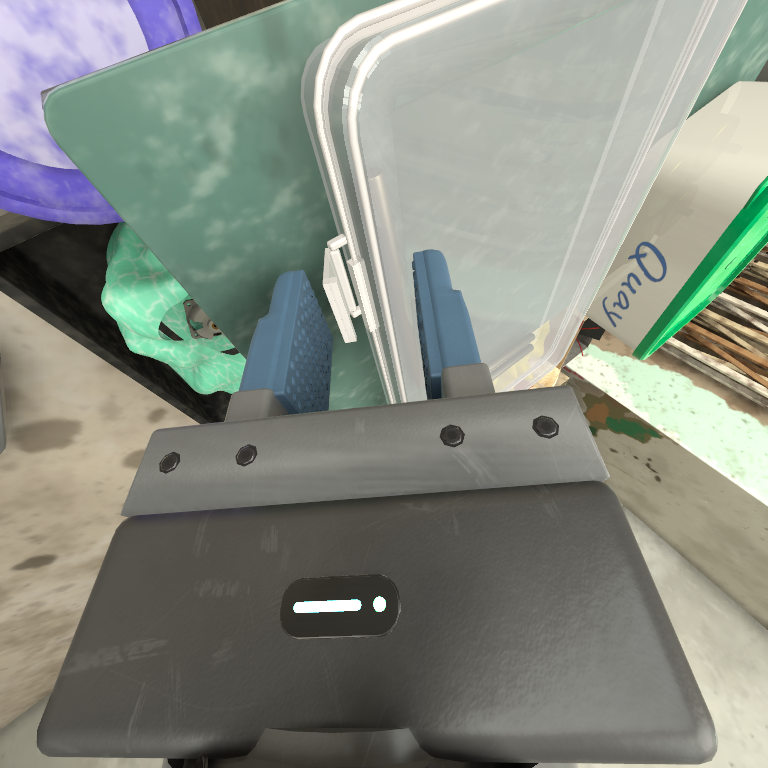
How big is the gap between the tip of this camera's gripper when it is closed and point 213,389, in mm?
451

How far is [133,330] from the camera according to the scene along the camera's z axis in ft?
1.118

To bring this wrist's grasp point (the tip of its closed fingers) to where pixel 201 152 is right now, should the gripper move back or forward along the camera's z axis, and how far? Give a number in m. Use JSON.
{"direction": "back", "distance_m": 0.038}

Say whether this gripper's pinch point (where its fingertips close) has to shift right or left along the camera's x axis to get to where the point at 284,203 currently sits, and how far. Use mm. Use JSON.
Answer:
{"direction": "left", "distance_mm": 28}

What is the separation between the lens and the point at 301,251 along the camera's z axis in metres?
0.126

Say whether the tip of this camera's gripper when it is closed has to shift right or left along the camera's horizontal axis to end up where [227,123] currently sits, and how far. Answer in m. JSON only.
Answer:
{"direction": "left", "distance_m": 0.037}

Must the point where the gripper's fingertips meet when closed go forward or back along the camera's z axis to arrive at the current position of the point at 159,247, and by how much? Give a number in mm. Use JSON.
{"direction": "back", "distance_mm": 29}

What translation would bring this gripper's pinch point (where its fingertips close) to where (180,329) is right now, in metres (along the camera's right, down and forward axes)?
(-0.321, -0.055, 0.390)

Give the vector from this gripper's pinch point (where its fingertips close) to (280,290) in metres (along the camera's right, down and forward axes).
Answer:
(-0.028, 0.001, -0.019)

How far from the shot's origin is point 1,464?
49.6 cm

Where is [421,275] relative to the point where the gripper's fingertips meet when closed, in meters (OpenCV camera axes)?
(0.018, -0.002, -0.025)

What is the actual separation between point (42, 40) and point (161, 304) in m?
0.200

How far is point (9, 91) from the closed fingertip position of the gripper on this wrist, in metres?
0.248

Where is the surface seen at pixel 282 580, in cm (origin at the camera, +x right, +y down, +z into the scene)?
(-1.7, 3.3, 5.4)

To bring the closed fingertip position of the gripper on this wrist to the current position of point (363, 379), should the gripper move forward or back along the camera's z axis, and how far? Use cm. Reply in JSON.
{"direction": "forward", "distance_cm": 8.0}

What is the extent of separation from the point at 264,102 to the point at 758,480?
3.409 ft

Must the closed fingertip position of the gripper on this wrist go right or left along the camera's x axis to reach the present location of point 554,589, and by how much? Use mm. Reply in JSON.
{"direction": "right", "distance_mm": 32}

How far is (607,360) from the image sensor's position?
874 millimetres

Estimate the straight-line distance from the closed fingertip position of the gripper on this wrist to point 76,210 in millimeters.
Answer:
248

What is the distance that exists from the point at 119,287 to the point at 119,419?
34.7 cm
